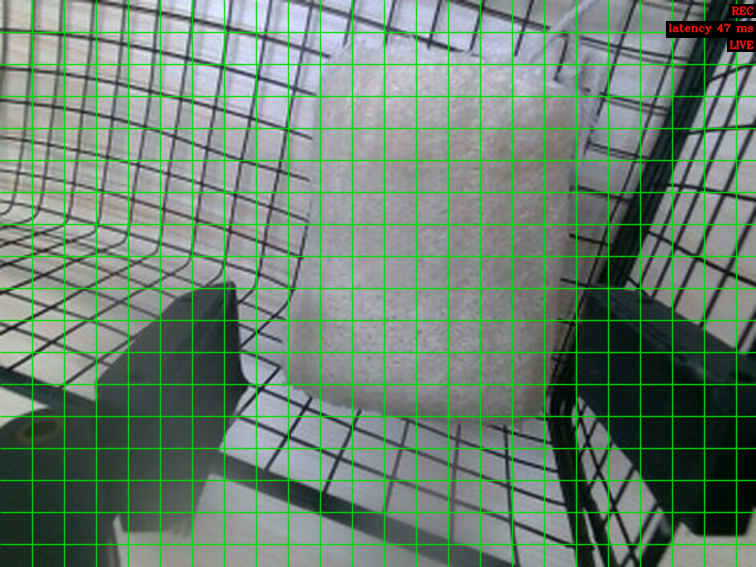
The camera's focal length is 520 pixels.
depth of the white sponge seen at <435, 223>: 9.9 cm
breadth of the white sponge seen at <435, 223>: 5.4 cm
